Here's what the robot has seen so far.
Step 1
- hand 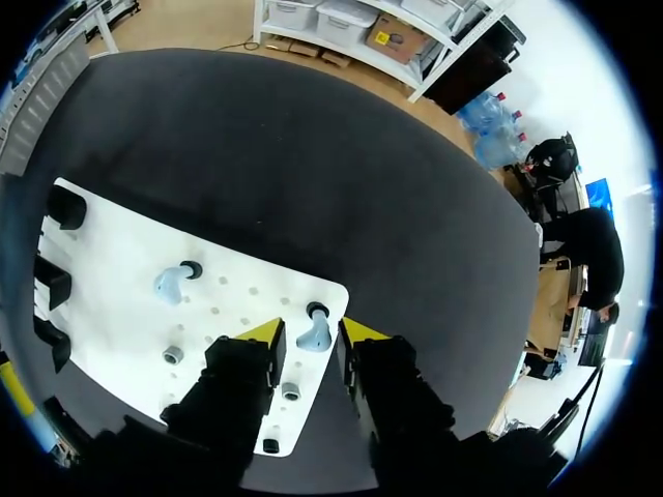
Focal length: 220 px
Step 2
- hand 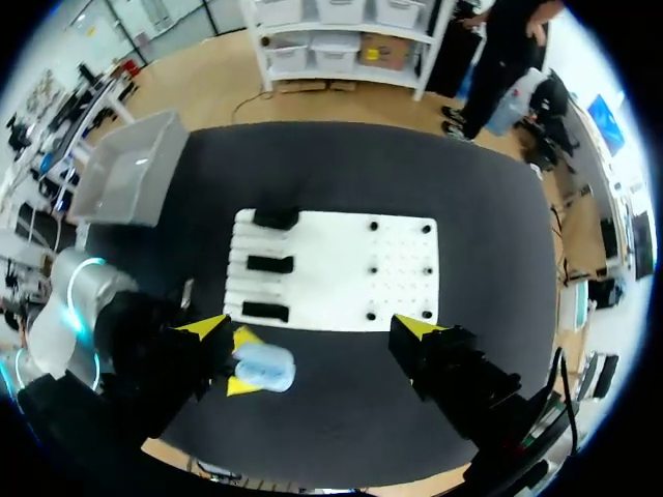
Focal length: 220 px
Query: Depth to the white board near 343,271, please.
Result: 28.2 cm
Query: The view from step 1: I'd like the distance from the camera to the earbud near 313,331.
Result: 9.8 cm
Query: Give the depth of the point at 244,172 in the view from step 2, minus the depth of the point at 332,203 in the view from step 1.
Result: 19.1 cm
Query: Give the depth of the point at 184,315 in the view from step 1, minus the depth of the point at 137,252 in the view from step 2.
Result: -20.2 cm
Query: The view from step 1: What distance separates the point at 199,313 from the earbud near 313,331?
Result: 7.1 cm
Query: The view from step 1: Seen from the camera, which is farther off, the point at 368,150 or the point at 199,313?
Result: The point at 368,150
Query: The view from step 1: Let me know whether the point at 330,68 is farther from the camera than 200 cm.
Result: No
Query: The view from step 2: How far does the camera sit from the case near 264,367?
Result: 14.8 cm
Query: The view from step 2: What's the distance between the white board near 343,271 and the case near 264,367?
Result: 16.5 cm
